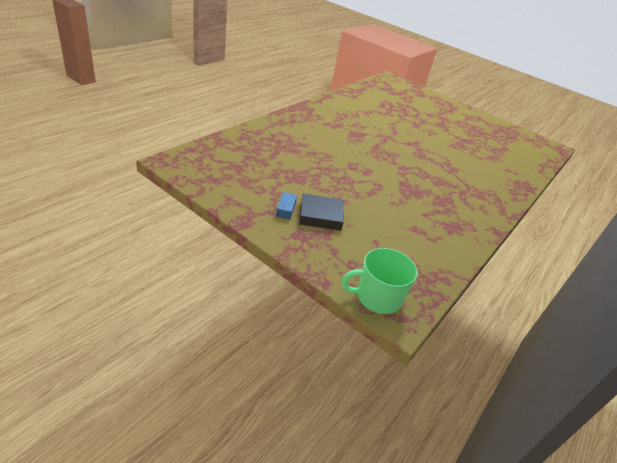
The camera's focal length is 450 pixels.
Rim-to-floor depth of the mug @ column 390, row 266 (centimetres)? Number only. 7
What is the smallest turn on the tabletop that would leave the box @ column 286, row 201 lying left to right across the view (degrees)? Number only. 81
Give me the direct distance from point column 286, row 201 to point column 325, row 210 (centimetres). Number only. 8
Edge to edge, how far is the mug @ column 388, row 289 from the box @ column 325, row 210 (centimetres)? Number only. 13
